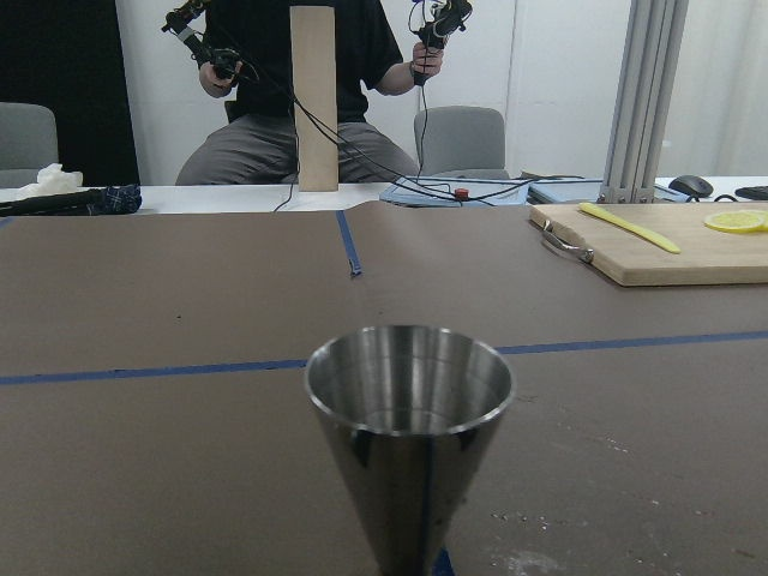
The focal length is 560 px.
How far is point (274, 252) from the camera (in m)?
0.57
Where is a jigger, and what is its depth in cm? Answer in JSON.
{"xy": [409, 399], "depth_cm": 15.0}
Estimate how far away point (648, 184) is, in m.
0.75
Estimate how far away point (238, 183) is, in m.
1.46
